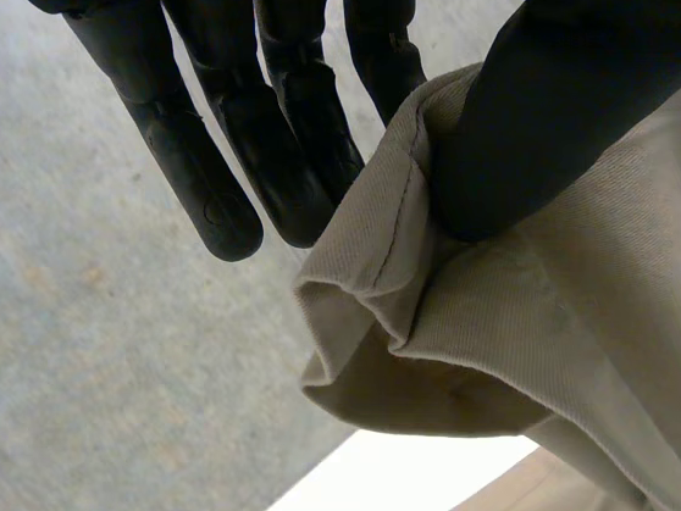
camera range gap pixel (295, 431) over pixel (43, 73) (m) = 0.098
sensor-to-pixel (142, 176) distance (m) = 0.653
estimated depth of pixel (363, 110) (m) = 0.770
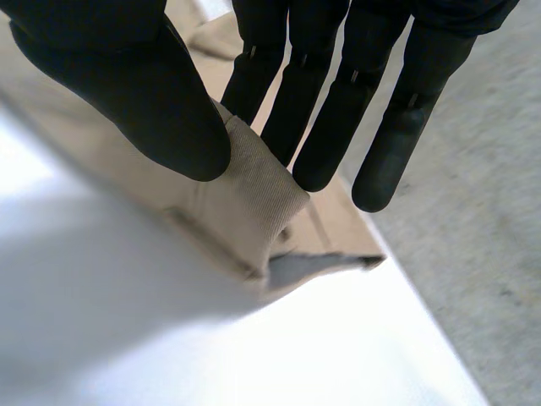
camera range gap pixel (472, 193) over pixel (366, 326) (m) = 0.165
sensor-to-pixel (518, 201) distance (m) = 0.452
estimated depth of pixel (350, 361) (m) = 0.257
